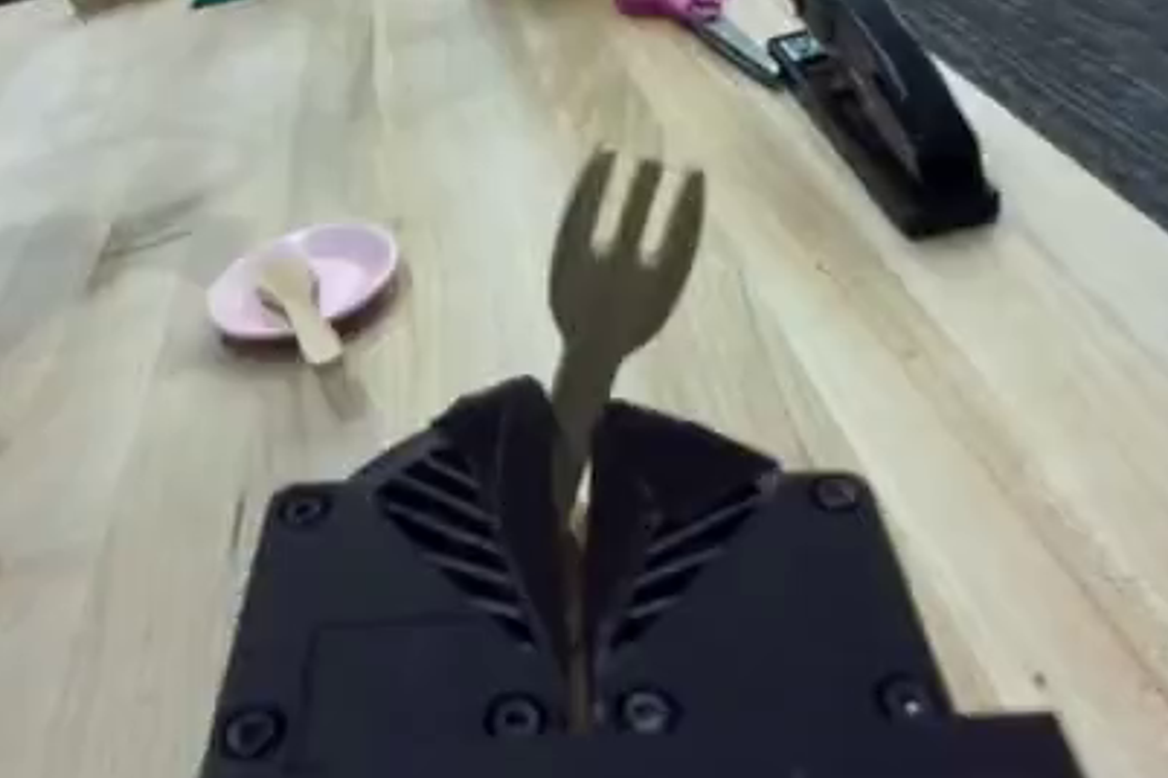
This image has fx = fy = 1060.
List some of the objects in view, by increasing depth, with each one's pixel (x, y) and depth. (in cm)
wooden spoon: [286, 283]; 42.3 cm
pink plate: [350, 262]; 44.4 cm

